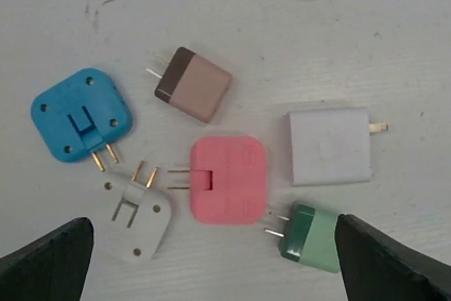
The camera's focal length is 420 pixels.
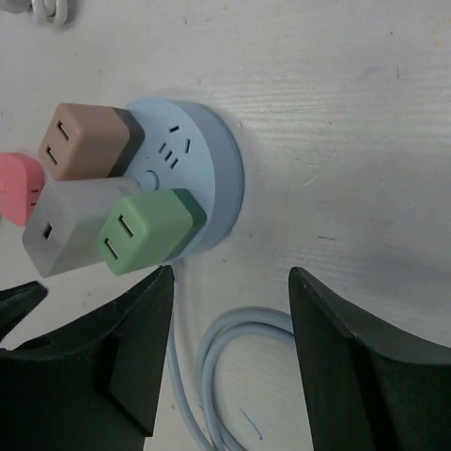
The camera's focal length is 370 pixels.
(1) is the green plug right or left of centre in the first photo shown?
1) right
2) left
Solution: 1
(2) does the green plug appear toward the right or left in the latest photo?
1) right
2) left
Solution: 2
